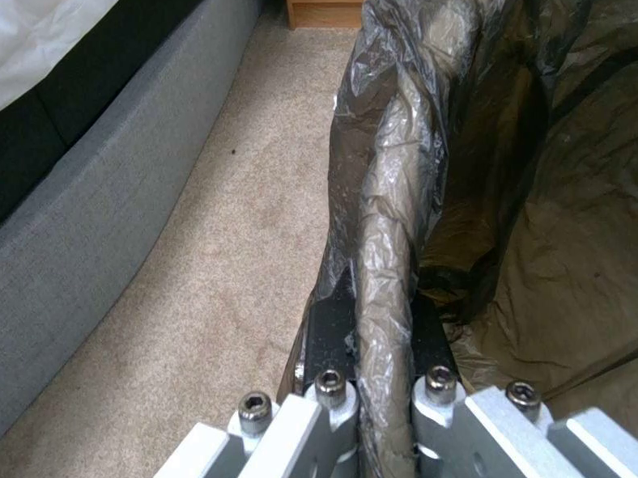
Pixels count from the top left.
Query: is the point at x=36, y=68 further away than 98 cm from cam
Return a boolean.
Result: false
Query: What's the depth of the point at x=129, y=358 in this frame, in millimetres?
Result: 642 mm
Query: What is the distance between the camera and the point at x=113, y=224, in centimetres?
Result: 65.9 cm
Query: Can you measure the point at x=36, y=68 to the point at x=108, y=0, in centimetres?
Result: 12.9 cm
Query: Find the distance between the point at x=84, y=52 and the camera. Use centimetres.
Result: 59.5 cm
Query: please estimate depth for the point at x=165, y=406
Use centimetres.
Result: 59.6 cm
